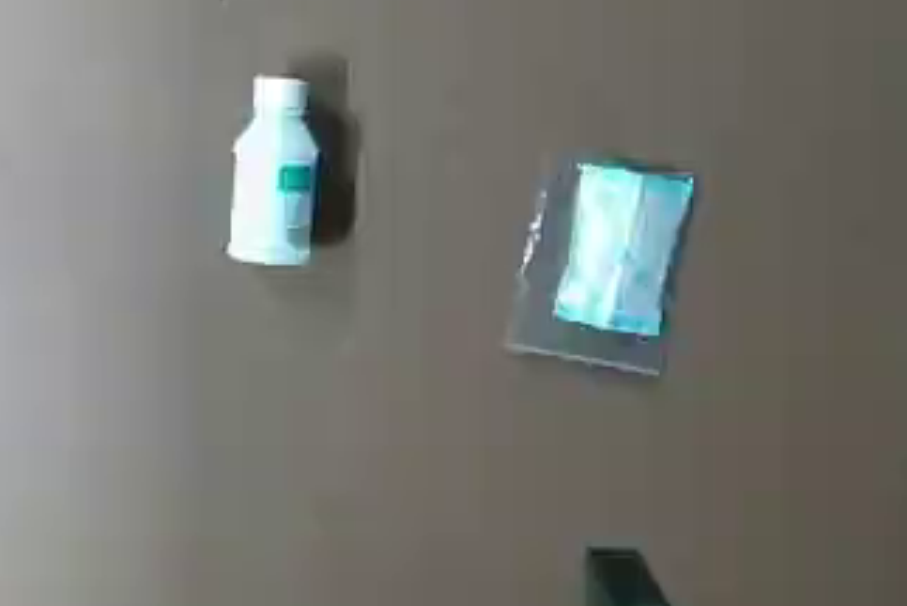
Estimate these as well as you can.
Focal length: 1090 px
the small white disinfectant long side: 101 millimetres
breadth of the small white disinfectant: 44 millimetres
object width the blue-printed packet at 604,238: 85 millimetres
